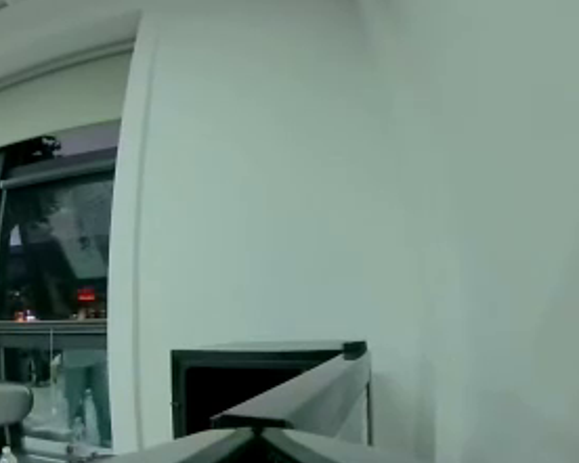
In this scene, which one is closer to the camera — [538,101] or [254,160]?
[538,101]

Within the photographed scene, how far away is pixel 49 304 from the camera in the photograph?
1214 mm

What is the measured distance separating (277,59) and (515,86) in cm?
91.9

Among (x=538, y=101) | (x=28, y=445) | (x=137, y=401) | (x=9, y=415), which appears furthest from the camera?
(x=28, y=445)

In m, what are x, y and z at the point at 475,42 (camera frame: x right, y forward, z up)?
(0.443, 0.666, 0.459)

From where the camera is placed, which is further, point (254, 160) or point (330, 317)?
point (254, 160)

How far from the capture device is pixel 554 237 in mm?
484

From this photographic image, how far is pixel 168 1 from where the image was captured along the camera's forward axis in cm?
137.3

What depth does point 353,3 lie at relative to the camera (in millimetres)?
1338

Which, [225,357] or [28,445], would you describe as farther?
[28,445]

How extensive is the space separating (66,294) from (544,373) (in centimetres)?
168.8

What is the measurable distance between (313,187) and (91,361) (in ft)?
3.989

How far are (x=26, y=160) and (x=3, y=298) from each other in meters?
0.744

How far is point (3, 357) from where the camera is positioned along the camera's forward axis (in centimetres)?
118.4

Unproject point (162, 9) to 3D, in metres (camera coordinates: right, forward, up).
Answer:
(-0.590, 1.347, 1.109)

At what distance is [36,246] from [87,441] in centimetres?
98.8

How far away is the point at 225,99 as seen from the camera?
3.848 feet

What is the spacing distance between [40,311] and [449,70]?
6.023 ft

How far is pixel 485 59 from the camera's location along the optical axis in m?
0.640

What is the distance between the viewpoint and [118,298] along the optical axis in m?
0.942

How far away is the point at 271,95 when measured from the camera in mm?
1174

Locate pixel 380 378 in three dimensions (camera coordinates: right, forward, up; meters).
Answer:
(0.284, 0.880, -0.437)

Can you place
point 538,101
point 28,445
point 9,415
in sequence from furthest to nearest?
point 28,445
point 538,101
point 9,415
